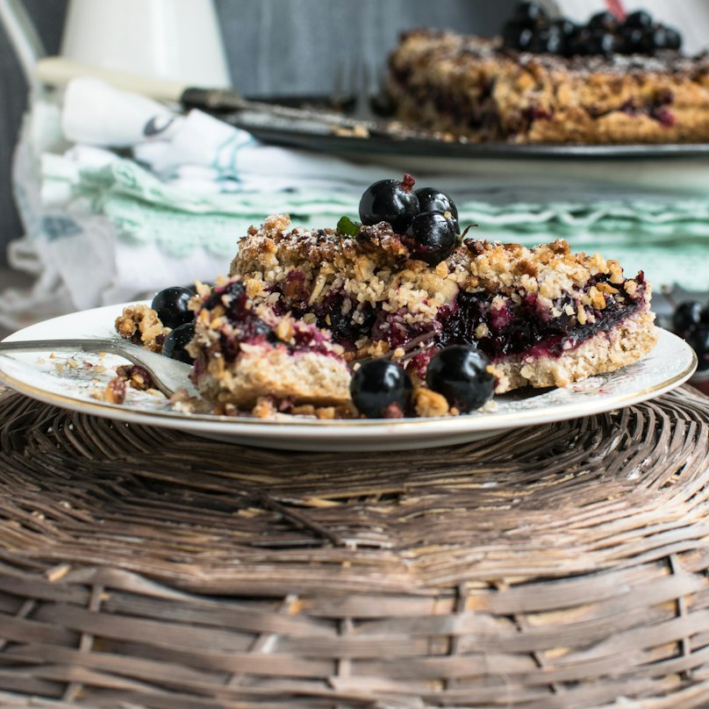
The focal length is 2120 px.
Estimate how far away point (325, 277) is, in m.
0.557
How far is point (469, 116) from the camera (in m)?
0.773
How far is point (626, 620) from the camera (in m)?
0.501
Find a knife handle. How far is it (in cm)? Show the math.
Pixel: (112, 77)
Endpoints: (33, 67), (184, 90)
Size in the image = √((184 - 33)² + (90 - 67)²) = 153 px
Actual size ≈ 5.7 cm
Depth = focal length · actual size / size in the image = 2120 · 5.7 / 153 = 79.0 cm
